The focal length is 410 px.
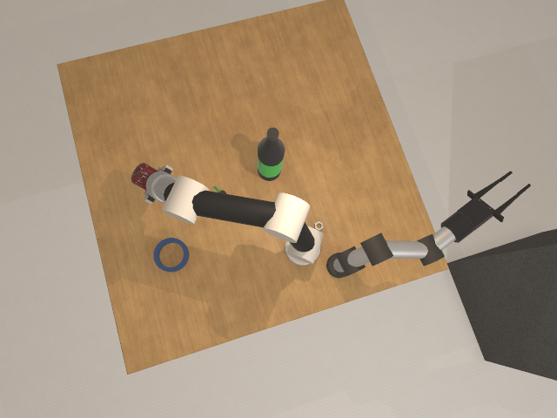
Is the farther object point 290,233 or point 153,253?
point 153,253

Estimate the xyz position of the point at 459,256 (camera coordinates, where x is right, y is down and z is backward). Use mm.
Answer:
(949, 248, -2127)

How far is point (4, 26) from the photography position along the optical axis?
2.26 m

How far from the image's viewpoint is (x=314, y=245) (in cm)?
113.9

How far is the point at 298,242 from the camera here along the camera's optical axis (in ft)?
3.37

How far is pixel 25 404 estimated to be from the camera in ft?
6.14

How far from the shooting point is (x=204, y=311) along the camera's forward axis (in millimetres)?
1209

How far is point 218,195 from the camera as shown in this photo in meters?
0.93

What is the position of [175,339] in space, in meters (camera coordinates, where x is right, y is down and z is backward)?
(-0.301, 0.380, -1.188)

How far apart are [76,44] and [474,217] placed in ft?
7.36

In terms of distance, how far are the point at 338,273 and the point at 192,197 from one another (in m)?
0.52

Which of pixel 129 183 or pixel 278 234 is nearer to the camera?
pixel 278 234

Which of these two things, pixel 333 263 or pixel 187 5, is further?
pixel 187 5

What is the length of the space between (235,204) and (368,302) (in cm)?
134.9

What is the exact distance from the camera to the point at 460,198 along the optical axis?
2195 mm

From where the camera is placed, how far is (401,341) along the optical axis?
2020 mm

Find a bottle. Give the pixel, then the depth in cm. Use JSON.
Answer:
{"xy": [270, 156], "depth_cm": 110.3}

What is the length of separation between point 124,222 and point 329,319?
3.854ft
